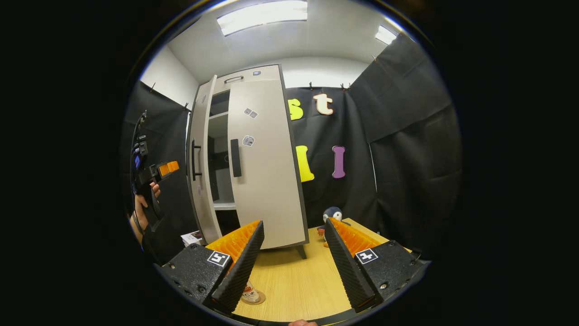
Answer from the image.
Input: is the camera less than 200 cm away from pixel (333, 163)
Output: Yes.
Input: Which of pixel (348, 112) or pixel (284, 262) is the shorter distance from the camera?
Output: It's pixel (284, 262).
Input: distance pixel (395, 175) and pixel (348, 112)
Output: The distance is about 78.7 cm.
